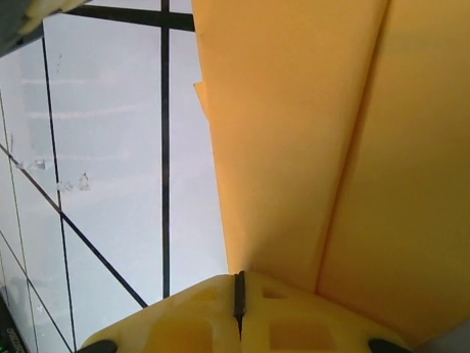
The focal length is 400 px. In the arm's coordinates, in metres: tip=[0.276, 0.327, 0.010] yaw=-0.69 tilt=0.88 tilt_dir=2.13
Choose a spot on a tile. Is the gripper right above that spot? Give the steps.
Tile: at (104, 77)
Going straight down, the gripper lands at: (254, 290)
Gap right in the image ≈ -0.070 m
Gap up in the image ≈ 0.049 m
Image right, in the arm's axes = (cos(yaw), sin(yaw)) = (cos(-0.69), sin(-0.69)) = (0.771, -0.637)
Image up, in the arm's axes = (-sin(yaw), cos(yaw)) = (0.637, 0.771)
Move = gap right · image right + gap up · image up = -0.070 · (0.771, -0.637) + 0.049 · (0.637, 0.771) = (-0.023, 0.082) m
Target = tip + move = (0.276, 0.327) + (-0.023, 0.082) = (0.253, 0.409) m
Distance to move = √((-0.023)² + 0.082²) = 0.085 m
Lined up (within 0.02 m)? 0.085 ≥ 0.02, so no
